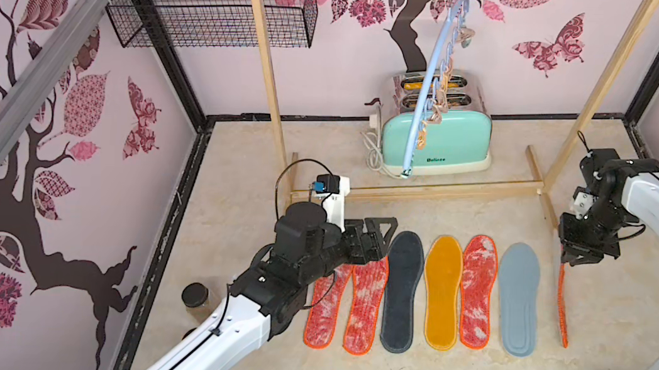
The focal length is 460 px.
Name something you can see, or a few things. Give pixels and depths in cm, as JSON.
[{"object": "black wire basket", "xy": [197, 21], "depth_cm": 107.6}]
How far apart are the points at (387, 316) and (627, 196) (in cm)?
49.2
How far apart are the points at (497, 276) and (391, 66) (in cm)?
53.6
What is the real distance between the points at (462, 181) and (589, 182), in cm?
37.4
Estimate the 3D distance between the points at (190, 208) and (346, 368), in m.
0.520
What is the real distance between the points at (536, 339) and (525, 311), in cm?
5.4
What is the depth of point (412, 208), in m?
1.065
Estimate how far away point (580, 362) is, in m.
0.837
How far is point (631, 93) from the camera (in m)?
1.220
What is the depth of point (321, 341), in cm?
85.8
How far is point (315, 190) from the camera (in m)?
0.705
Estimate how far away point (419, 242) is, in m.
0.996
